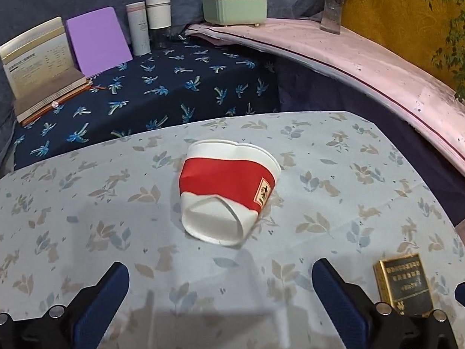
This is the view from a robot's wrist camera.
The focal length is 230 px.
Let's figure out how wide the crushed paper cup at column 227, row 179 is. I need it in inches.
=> Around 3 in, I'd say.
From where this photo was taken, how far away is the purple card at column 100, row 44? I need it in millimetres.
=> Somewhere near 517 mm.
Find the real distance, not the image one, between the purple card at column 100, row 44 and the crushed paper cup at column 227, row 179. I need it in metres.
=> It comes to 0.66 m.
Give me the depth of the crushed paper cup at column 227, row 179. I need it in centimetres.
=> The depth is 18 cm.
